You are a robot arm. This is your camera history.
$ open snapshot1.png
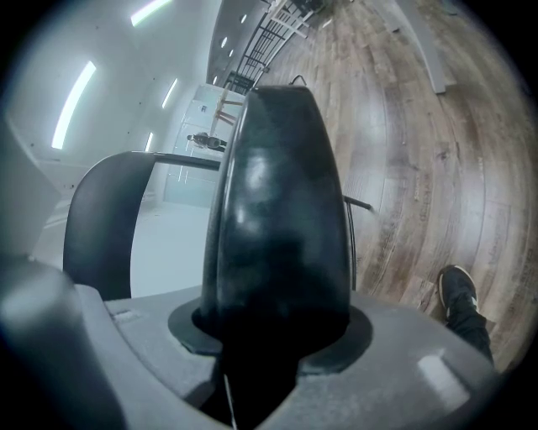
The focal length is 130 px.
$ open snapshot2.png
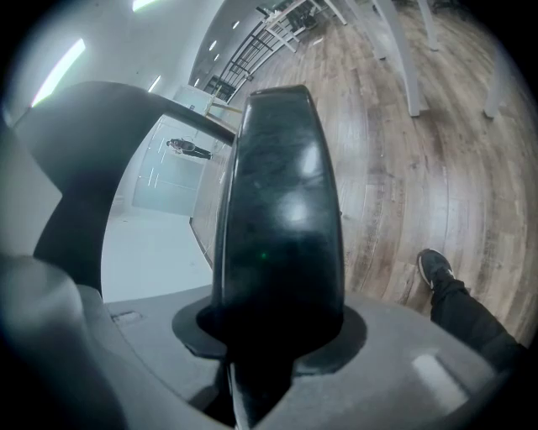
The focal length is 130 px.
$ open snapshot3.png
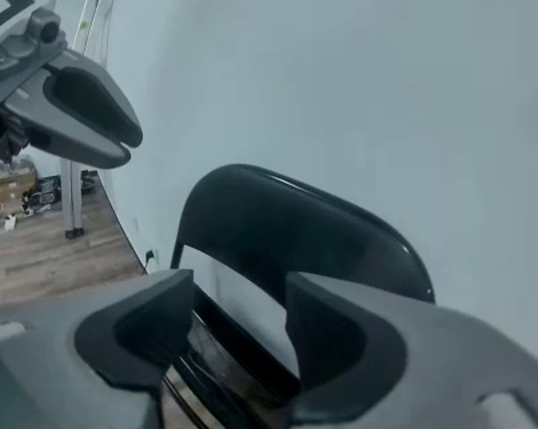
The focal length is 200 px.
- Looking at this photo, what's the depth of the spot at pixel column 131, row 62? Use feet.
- About 1.8 feet.
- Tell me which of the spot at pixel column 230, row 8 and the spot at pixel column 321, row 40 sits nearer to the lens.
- The spot at pixel column 321, row 40 is closest.
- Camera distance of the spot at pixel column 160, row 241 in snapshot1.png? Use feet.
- It's about 5.6 feet away.
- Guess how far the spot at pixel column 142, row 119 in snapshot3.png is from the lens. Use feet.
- That's 1.9 feet.
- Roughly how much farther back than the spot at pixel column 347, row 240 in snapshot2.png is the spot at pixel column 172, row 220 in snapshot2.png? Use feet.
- The spot at pixel column 172, row 220 in snapshot2.png is 9.6 feet farther back.
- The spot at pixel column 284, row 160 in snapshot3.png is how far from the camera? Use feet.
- Roughly 0.9 feet from the viewpoint.
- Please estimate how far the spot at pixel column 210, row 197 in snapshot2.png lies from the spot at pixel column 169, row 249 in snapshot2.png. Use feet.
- Somewhere around 4.6 feet.
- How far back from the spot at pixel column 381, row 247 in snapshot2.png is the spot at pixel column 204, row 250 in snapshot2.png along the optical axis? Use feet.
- Around 6.1 feet, I think.
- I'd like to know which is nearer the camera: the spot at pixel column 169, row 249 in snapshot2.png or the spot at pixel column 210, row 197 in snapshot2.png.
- The spot at pixel column 169, row 249 in snapshot2.png is closer to the camera.
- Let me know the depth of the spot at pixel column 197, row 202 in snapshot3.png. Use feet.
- That's 1.2 feet.
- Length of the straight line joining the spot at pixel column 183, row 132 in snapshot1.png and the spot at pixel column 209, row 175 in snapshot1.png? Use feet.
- It's about 6.4 feet.
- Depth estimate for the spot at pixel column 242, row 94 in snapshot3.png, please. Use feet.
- Around 1.0 feet.
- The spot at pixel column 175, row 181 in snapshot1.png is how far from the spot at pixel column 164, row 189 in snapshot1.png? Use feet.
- Looks like 1.7 feet.
